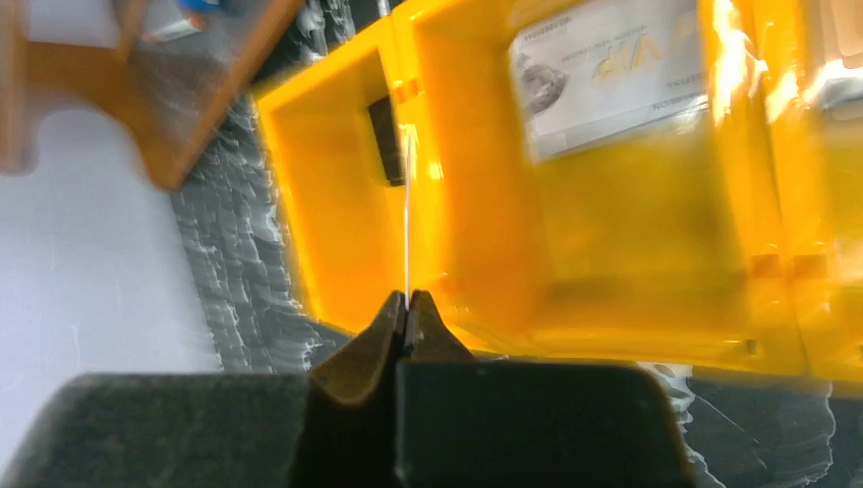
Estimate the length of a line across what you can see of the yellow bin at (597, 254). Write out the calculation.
Actual size: about 13.0 cm
Edges: (409, 187), (773, 187)
Size in the image = 773 - 409 = 364 px
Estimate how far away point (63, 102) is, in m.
0.47
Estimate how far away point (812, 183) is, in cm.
12.4
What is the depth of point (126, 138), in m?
0.59
